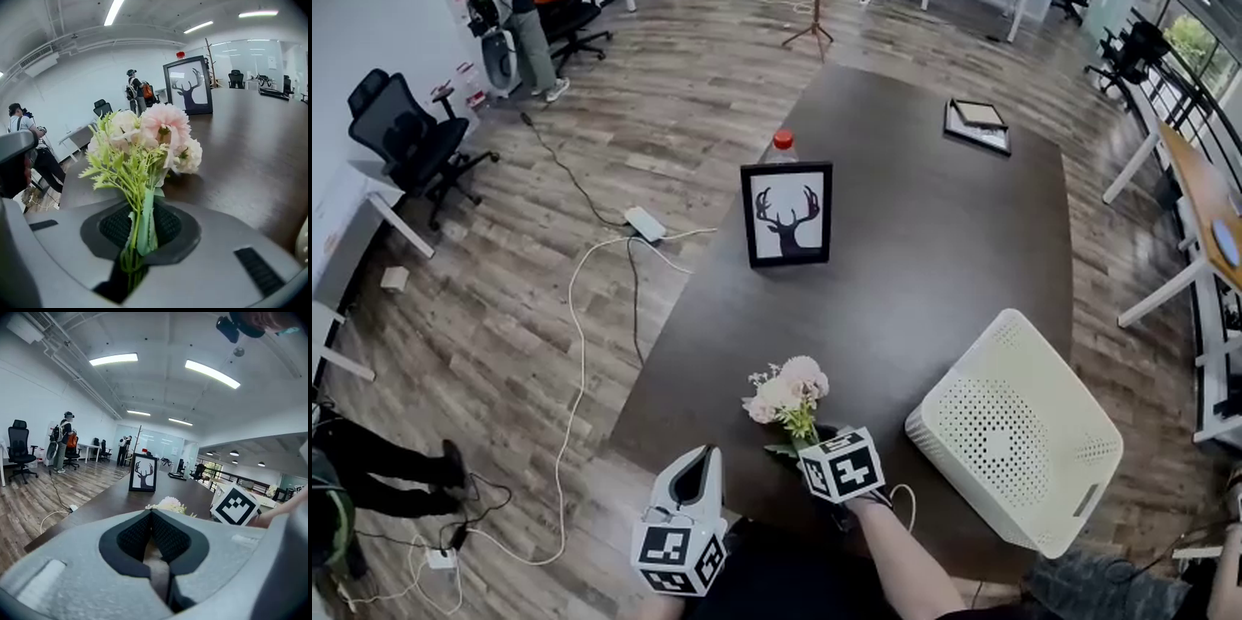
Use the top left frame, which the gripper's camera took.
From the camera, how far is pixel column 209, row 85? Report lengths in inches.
Around 9.4 in
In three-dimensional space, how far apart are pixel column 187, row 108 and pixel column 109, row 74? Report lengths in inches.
Around 139.9 in
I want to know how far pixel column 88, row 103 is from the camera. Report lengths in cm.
Around 230.0 cm
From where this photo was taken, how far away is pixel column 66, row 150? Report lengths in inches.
Around 97.6 in
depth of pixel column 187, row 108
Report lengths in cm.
Around 30.0 cm
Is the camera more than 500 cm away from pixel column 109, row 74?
No
